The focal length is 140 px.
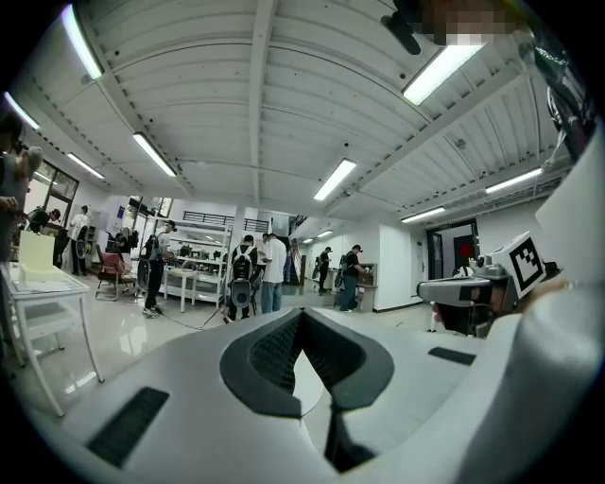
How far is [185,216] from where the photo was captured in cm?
639.6

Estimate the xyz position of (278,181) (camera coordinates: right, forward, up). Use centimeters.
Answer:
(-49.3, 304.6, 132.2)

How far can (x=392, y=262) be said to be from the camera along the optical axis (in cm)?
362.1

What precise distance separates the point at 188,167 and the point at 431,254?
773.3cm

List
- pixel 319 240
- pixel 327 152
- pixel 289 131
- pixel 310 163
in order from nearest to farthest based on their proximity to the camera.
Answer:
1. pixel 289 131
2. pixel 327 152
3. pixel 310 163
4. pixel 319 240

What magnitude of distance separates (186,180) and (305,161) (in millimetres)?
3080

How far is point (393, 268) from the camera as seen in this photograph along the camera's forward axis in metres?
3.60

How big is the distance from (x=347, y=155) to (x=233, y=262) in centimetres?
265.0

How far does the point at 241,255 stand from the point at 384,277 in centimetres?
356.6

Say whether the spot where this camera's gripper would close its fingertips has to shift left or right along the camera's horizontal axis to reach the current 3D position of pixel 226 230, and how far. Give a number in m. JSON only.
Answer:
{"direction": "left", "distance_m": 1.692}

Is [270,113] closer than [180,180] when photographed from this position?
Yes

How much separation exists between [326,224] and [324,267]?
1693 millimetres

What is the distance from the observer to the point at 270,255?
2.50 metres

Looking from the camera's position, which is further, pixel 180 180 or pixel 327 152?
pixel 180 180

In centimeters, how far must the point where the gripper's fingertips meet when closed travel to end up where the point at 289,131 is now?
226.5

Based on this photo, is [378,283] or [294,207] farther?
[294,207]

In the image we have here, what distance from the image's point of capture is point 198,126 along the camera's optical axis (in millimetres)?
1494

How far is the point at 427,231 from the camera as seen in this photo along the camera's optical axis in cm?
431.3

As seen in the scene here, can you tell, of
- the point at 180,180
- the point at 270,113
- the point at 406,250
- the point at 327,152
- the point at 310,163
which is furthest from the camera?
the point at 406,250

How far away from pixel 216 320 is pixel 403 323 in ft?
12.32

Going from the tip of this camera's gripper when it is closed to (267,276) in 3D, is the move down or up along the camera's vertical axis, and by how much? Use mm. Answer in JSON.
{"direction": "down", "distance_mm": 613}

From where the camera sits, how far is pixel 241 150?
2.11 metres

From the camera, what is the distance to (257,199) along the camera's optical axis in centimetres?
363.1

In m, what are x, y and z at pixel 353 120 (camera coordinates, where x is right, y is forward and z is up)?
(0.667, 1.427, 1.510)

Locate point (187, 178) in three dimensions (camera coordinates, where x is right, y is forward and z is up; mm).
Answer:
(-2817, 2850, 1542)

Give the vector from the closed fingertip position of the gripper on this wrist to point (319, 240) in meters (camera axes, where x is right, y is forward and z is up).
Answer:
(0.818, 5.823, 0.015)

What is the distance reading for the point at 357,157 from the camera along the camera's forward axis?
2.08 meters
